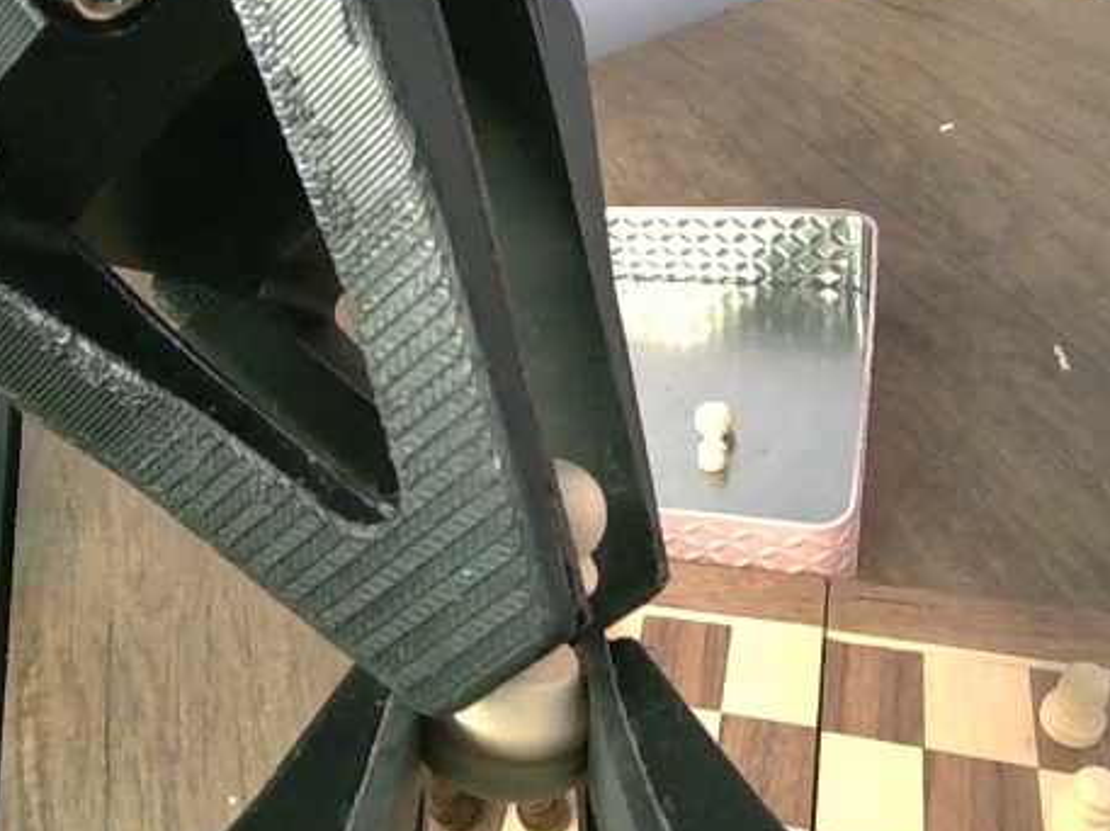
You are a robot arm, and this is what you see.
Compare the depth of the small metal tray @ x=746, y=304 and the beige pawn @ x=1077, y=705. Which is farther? small metal tray
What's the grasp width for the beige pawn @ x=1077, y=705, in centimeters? 1.7
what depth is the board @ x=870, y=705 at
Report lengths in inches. 11.3
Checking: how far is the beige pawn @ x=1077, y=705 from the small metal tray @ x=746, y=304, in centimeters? 23.5
